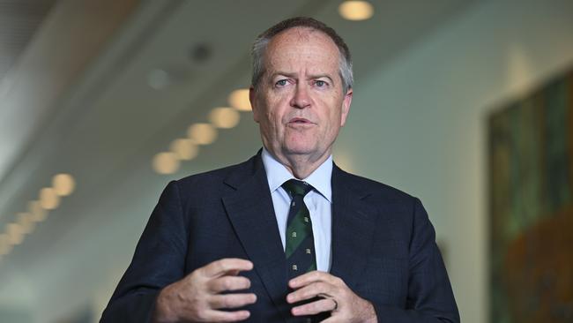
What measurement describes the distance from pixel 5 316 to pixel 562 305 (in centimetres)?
1431

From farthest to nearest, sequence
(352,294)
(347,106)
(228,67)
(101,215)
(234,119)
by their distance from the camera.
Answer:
(101,215) → (234,119) → (228,67) → (347,106) → (352,294)

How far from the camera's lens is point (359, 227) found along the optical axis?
282 cm

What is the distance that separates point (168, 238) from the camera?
2.74 metres

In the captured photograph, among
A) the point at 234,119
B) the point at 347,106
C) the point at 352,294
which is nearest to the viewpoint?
the point at 352,294

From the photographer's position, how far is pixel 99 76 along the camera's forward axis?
1067 cm

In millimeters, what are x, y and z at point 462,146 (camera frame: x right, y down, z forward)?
(1601, -140, 10781)

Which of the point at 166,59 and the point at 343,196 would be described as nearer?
the point at 343,196

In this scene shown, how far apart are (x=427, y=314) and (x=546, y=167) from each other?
22.5 ft

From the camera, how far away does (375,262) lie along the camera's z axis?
2.76m

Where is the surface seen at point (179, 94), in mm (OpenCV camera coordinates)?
(-1038, -645, 11477)

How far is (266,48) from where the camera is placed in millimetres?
2908

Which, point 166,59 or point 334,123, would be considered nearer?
point 334,123

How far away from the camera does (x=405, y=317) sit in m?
2.64

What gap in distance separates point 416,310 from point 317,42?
68 centimetres

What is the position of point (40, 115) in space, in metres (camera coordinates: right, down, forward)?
(-2.51, -0.47, 12.07)

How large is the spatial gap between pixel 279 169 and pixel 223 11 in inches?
245

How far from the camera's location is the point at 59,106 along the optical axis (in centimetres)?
1154

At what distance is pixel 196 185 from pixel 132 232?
13984mm

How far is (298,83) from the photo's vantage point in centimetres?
286

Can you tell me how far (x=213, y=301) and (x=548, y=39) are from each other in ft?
24.3

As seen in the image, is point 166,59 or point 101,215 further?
point 101,215

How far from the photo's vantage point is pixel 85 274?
1847 centimetres
